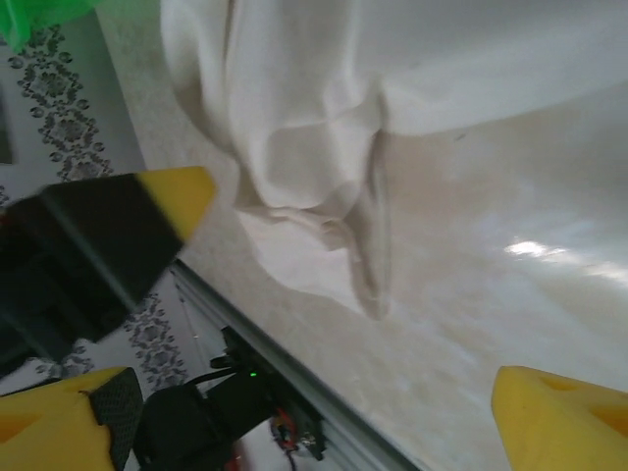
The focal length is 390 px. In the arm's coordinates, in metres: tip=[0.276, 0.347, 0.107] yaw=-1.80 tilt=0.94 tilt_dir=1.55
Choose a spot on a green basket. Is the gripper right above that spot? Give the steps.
Green basket: at (23, 17)
Spot straight below the gripper: (522, 246)
Offset right in the image ≈ -0.367 m
Offset up in the image ≈ 0.051 m
Image right, in the arm's axes = (cos(yaw), sin(yaw)) = (cos(-1.80), sin(-1.80)) = (-0.227, -0.974)
Image up, in the arm's axes = (-sin(yaw), cos(yaw)) = (0.974, -0.227)
Move = offset right × image right + offset up × image up = -0.367 × (-0.227, -0.974) + 0.051 × (0.974, -0.227) = (0.133, 0.346) m
Goal = tip + move = (0.276, 0.347) + (0.133, 0.346) = (0.409, 0.693) m
Length of the move = √(0.133² + 0.346²) = 0.371 m
Lined up (within 0.02 m)? 0.371 ≥ 0.02, so no
